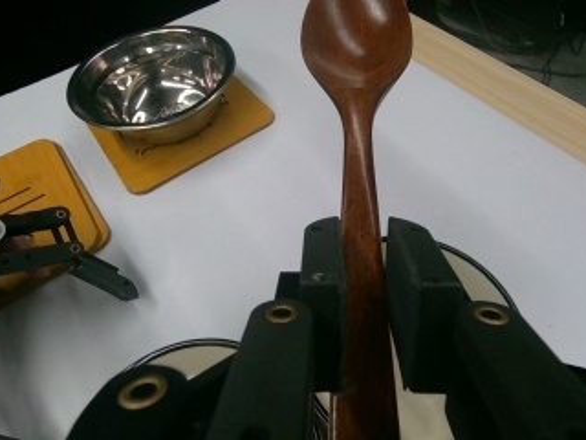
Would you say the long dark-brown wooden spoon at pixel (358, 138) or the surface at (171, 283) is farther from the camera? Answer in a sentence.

The surface at (171, 283) is farther.

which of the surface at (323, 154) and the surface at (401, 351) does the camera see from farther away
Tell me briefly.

The surface at (323, 154), I'd say.

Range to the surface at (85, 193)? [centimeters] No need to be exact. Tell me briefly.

33 cm from the camera.

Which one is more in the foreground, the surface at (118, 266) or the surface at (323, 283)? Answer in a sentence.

That's the surface at (323, 283).

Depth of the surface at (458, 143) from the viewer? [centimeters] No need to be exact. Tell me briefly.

32 cm from the camera.

